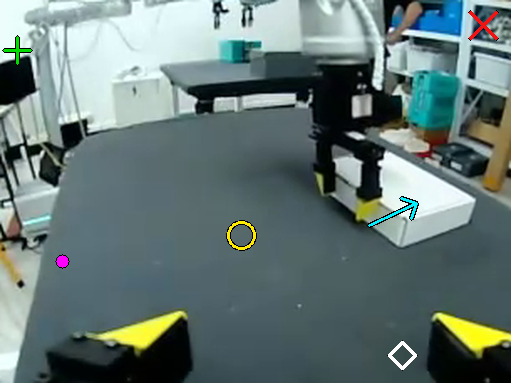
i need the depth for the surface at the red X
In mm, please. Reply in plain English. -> The distance from the camera to the surface at the red X is 2184 millimetres.
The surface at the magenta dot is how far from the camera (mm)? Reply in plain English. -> The surface at the magenta dot is at a depth of 400 millimetres.
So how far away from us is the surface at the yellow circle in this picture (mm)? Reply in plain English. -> From the lens, the surface at the yellow circle is about 453 millimetres away.
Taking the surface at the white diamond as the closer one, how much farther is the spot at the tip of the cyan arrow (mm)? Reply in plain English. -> The depth gap between the surface at the white diamond and the farther spot at the tip of the cyan arrow is 159 millimetres.
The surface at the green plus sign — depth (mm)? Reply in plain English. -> The range from the camera to the surface at the green plus sign is 2410 millimetres.
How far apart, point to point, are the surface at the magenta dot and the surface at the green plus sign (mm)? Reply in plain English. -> The distance separating the surface at the magenta dot and the surface at the green plus sign is roughly 3059 millimetres.
